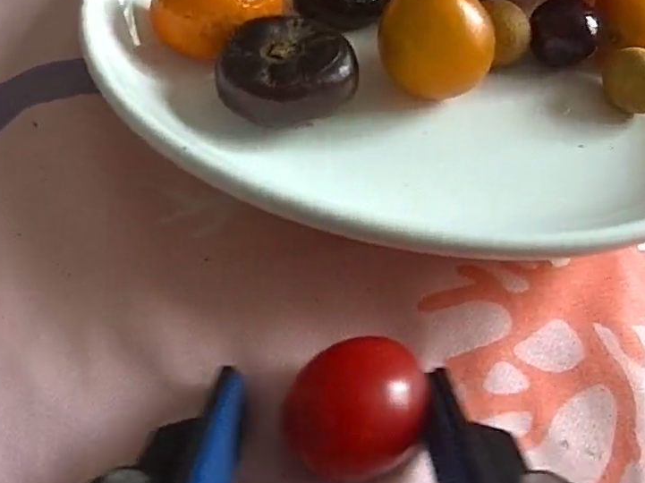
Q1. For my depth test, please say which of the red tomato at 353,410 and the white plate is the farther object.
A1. The white plate

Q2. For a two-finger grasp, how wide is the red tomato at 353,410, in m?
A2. 0.031 metres

